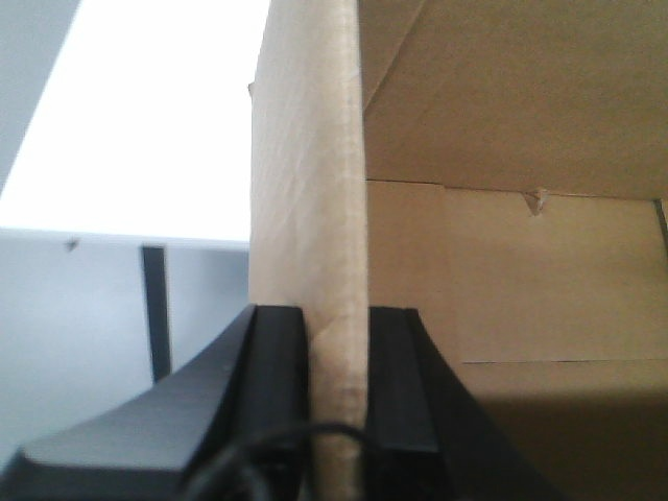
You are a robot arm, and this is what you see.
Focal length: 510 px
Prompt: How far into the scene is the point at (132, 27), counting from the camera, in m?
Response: Close to 0.618 m.

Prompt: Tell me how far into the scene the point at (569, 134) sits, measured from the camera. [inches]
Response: Looks like 12.5 in.

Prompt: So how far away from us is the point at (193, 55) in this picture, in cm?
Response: It's 61.2 cm away.

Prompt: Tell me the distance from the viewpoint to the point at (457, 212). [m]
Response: It's 0.369 m away.

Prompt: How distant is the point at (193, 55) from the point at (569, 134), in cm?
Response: Straight line: 44.9 cm.

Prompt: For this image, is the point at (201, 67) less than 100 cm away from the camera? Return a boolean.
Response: true

